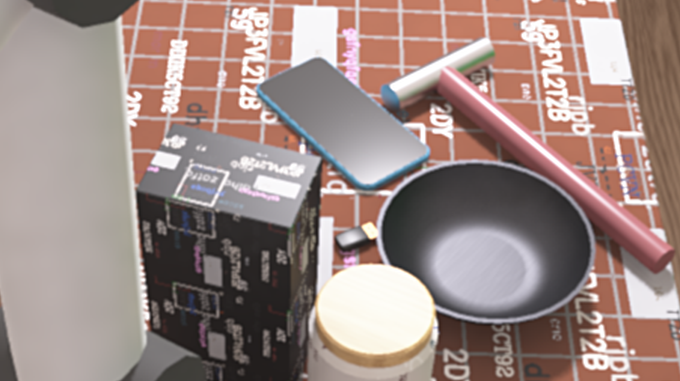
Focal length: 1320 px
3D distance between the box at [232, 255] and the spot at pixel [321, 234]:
219mm
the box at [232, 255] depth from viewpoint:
822mm
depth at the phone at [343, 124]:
1112mm
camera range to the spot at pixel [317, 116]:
1117mm
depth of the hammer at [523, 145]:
1082mm
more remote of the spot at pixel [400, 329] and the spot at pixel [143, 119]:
the spot at pixel [143, 119]
